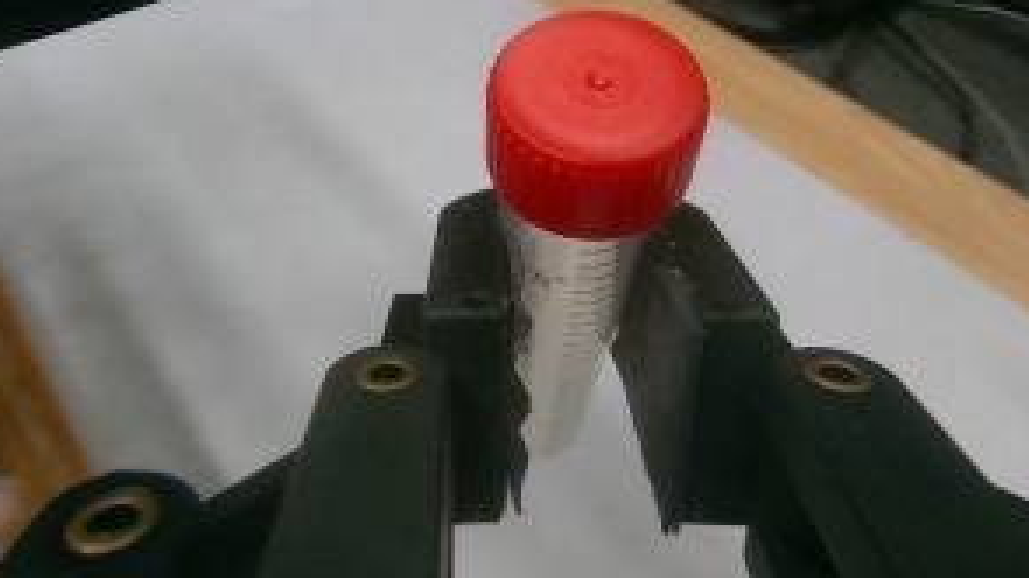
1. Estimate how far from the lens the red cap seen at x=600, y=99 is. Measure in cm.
5.9 centimetres
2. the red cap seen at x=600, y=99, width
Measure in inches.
0.7 inches
